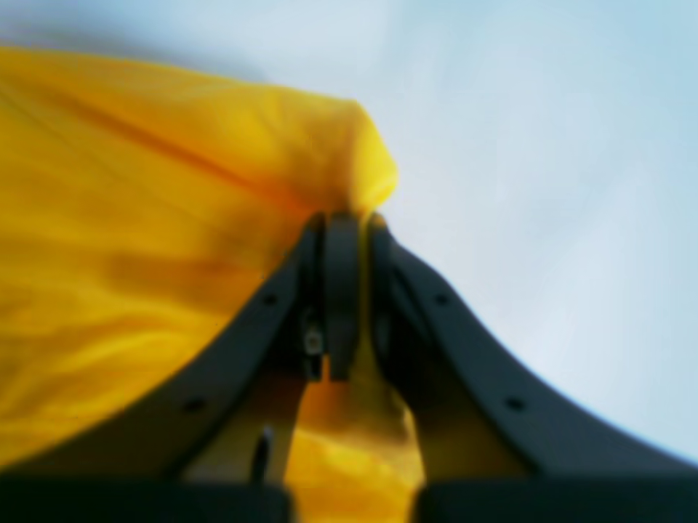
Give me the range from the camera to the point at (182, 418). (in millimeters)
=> about 56 millimeters
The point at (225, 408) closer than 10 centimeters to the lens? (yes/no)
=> yes
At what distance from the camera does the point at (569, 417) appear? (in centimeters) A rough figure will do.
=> about 5 centimeters
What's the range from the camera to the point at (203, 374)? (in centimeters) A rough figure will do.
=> about 6 centimeters
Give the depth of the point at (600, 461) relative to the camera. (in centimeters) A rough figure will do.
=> about 5 centimeters
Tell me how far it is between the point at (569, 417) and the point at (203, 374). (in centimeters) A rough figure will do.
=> about 6 centimeters
